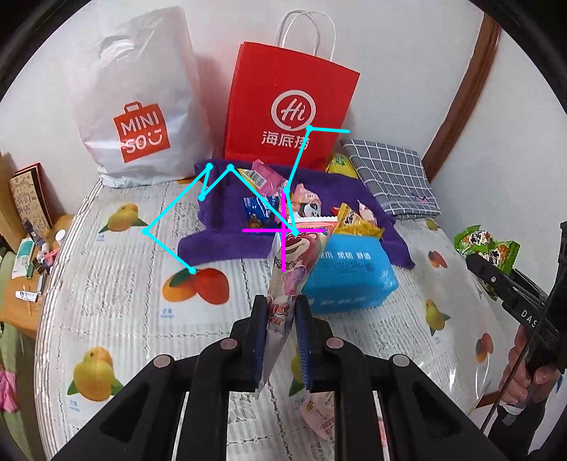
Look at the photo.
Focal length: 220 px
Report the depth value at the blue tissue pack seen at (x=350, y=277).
about 23.6 cm
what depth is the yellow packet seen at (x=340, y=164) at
about 47.9 cm
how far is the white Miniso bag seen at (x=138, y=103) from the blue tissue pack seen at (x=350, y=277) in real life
about 38.6 cm
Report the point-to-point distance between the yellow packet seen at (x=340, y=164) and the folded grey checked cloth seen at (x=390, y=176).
about 16.1 cm
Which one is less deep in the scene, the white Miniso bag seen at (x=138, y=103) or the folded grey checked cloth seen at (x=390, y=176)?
the white Miniso bag
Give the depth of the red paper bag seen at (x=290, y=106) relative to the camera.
about 33.5 cm
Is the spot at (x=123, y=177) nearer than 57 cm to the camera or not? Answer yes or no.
yes
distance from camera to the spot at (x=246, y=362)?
about 6.9 cm
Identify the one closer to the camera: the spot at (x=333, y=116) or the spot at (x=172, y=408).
the spot at (x=172, y=408)
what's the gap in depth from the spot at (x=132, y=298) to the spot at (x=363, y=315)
about 6.2 cm
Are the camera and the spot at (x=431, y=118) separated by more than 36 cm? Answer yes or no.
yes
